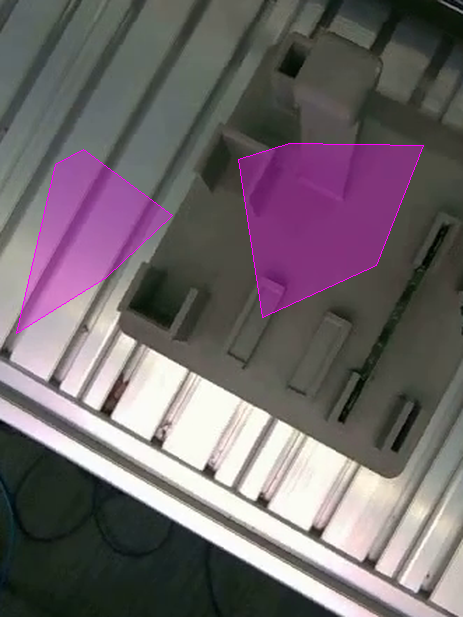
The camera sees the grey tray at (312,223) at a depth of 357 millimeters.
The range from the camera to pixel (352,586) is 345 millimeters.
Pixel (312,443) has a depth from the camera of 354 millimeters.
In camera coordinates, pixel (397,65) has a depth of 367 millimeters.
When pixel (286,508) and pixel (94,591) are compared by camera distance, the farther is pixel (94,591).
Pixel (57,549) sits 1205 millimeters from the camera.
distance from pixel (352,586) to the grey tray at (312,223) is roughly 238 millimeters
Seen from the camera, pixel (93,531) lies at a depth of 1198 millimeters.
